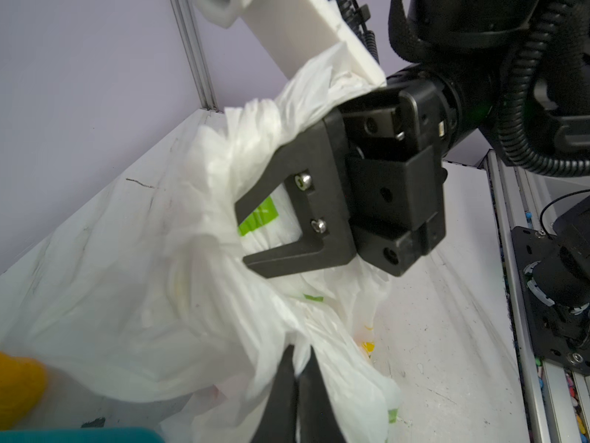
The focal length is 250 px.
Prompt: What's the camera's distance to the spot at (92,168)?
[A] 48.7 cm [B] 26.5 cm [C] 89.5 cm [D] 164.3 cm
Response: [A]

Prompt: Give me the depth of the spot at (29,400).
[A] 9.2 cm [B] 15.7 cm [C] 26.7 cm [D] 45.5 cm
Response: [C]

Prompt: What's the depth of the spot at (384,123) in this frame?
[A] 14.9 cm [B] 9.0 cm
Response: [B]

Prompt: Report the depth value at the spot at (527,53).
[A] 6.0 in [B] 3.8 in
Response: [B]

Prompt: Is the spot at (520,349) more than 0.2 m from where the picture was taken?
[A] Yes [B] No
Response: [A]

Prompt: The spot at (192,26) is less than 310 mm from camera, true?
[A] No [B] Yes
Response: [A]

